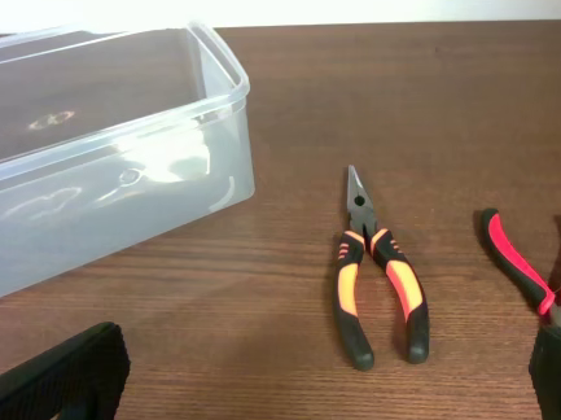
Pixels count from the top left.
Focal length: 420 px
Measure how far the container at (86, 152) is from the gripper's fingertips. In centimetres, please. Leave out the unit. 20.0
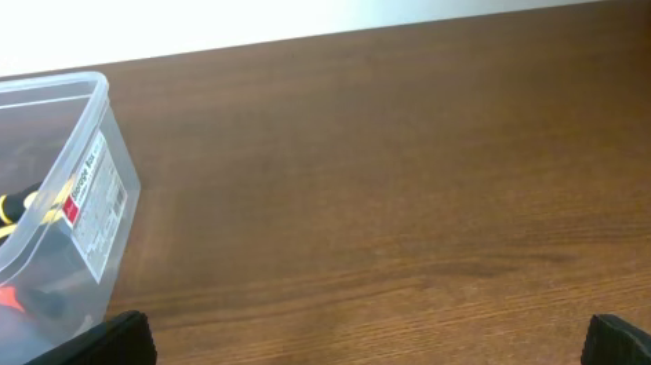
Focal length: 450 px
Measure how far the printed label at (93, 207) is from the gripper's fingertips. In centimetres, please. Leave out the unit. 23.9
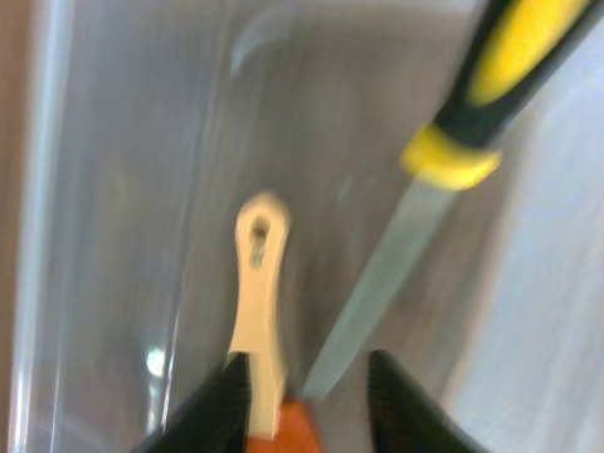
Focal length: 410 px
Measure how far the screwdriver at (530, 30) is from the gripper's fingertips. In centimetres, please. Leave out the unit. 10.1
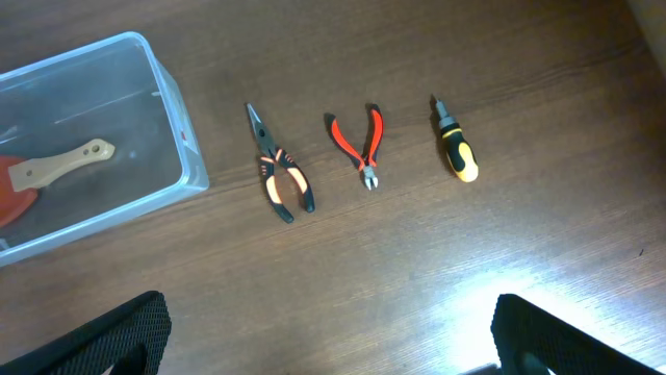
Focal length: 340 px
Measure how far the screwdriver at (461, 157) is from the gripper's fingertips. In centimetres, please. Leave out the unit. 37.6
